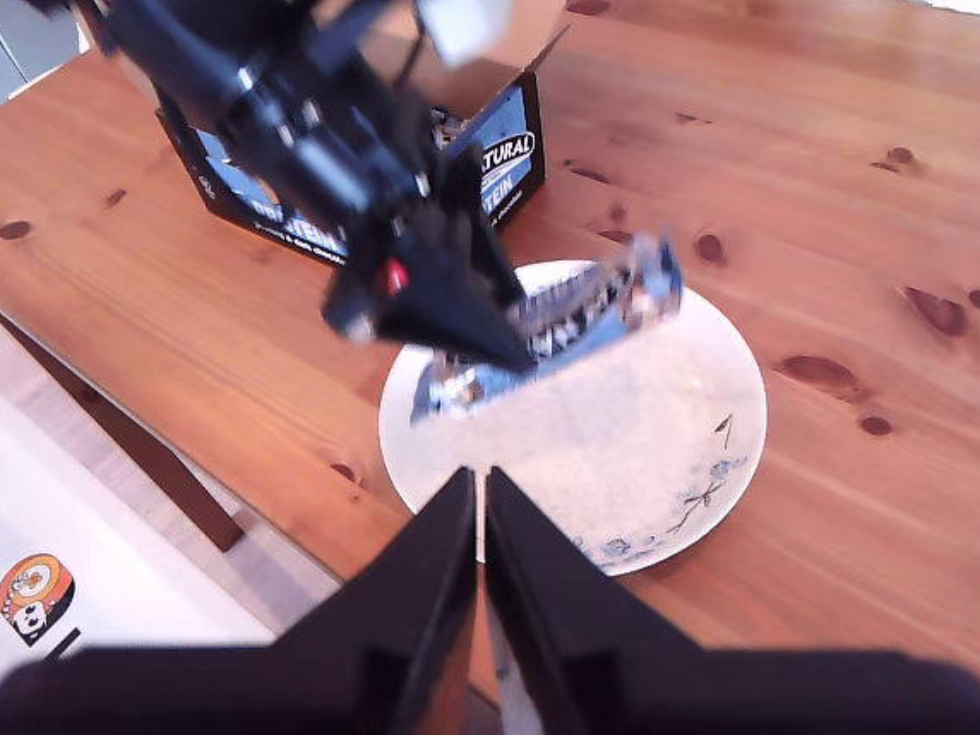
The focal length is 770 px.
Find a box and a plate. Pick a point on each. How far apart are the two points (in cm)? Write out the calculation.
Box: pixel (233, 196), depth ≈ 55.7 cm
Plate: pixel (633, 444), depth ≈ 40.5 cm
Gap in the image plane ≈ 29.8 cm
Depth gap = 55.7 - 40.5 = 15.2 cm
Total distance = sqrt(gap in the image plane^2 + depth gap^2) = sqrt(29.8^2 + 15.2^2) = 33.5 cm
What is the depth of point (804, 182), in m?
0.521
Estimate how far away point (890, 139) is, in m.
0.534
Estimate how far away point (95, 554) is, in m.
0.409
